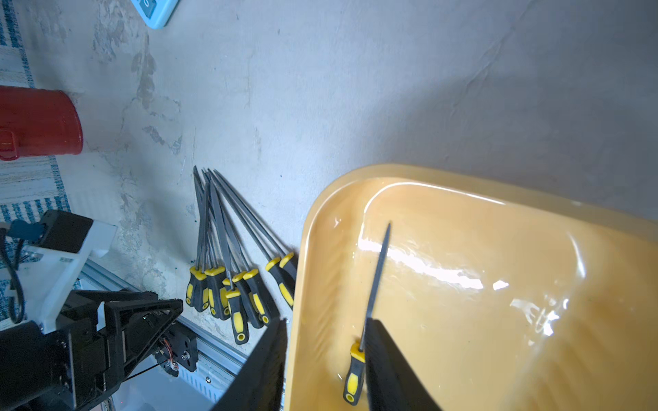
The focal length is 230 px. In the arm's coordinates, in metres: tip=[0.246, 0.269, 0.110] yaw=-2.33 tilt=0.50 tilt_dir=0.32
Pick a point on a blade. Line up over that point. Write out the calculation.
Blade: pixel (387, 236)
Going straight down, the gripper lands at: (381, 247)
Gap right in the image ≈ 0.005 m
Gap up in the image ≈ 0.010 m
Image right, in the arm's axes = (cos(yaw), sin(yaw)) = (cos(-2.33), sin(-2.33)) = (-0.688, -0.725)
Image up, in the arm's axes = (-sin(yaw), cos(yaw)) = (0.725, -0.688)
Move = gap right × image right + gap up × image up = 0.005 × (-0.688, -0.725) + 0.010 × (0.725, -0.688) = (0.004, -0.011) m
Target = tip + move = (0.246, 0.269) + (0.004, -0.011) = (0.250, 0.258) m
Distance to move = √(0.004² + (-0.011)²) = 0.012 m
Lined up already (within 0.02 m)? 0.012 < 0.02, so yes
